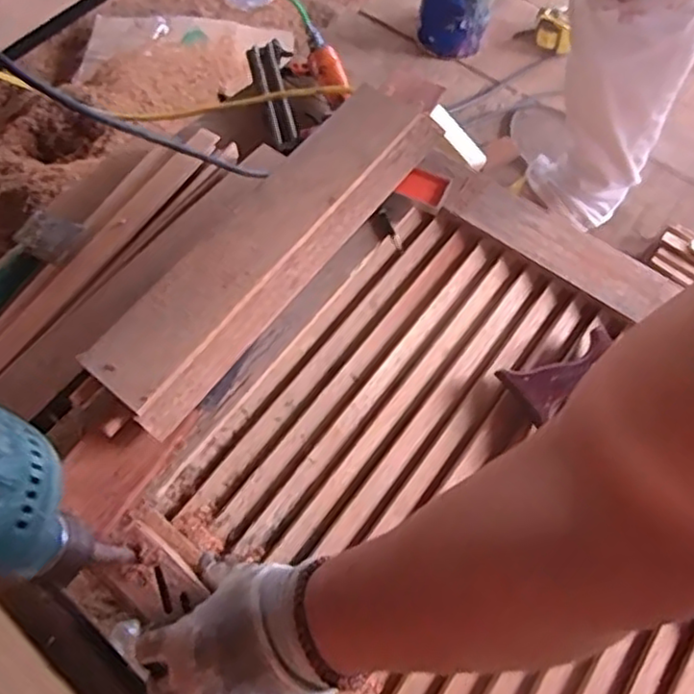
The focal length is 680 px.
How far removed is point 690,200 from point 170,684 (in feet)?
2.722

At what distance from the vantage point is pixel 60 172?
5.200 ft

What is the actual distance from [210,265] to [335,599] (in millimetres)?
314

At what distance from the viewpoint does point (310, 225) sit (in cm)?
59.6

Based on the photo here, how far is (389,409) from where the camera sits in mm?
598

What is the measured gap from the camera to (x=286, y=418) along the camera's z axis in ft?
1.953

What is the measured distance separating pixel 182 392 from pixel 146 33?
212.8 centimetres

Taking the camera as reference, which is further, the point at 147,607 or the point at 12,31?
the point at 12,31

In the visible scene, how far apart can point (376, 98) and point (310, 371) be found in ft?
0.926

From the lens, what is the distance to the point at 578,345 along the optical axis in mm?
612

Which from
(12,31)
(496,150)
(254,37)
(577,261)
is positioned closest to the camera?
(577,261)

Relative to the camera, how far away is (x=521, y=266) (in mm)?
650

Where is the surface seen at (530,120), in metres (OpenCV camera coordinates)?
(0.260, -0.320, 0.924)

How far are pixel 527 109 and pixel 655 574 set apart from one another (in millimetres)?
842

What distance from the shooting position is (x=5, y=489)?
0.302 metres

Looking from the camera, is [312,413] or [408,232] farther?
[408,232]

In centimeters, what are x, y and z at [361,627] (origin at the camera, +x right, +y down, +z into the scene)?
(0.7, 13.2, 34.9)

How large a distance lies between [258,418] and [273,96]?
515 millimetres

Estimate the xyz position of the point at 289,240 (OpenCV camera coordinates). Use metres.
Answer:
(-0.050, -0.094, 0.590)

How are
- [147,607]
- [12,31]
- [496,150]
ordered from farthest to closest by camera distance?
[12,31], [496,150], [147,607]

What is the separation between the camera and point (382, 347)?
2.034ft

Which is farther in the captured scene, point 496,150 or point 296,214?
point 496,150

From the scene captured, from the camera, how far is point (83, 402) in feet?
1.831
